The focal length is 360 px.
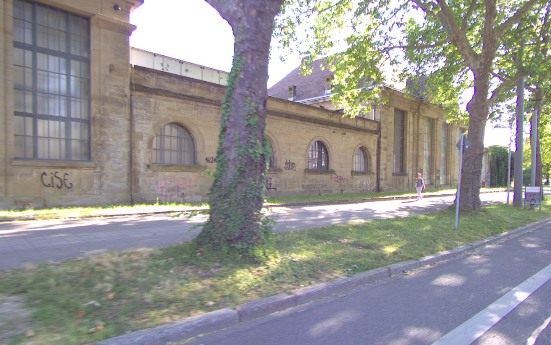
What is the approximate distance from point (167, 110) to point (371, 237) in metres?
10.3

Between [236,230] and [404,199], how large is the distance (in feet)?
59.7

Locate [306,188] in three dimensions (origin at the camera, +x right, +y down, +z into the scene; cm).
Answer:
(187, 94, 2187)

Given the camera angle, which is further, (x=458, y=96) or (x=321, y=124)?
(x=458, y=96)

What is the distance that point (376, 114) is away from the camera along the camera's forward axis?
28452 millimetres

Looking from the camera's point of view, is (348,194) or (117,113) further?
(348,194)

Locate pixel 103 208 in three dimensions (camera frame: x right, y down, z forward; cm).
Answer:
(-555, 111, 1123)

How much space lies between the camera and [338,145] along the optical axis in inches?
955

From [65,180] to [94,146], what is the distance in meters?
1.59

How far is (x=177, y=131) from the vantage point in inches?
627

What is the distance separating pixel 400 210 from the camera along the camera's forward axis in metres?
15.9

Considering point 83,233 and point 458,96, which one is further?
point 458,96

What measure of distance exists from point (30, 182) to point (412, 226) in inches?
484

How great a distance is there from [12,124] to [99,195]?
3.53 meters

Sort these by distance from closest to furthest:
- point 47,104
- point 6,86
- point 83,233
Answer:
point 83,233
point 6,86
point 47,104

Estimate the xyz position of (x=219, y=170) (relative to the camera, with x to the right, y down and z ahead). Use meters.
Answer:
(-0.93, -0.04, 5.90)

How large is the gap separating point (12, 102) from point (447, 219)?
14831 mm

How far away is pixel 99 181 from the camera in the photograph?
1306 cm

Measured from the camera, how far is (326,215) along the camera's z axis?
41.1 ft

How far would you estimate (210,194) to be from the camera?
612 centimetres

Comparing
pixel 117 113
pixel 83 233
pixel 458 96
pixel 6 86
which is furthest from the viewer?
pixel 458 96

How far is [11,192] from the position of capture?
11.1m

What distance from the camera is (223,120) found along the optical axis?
5.87m
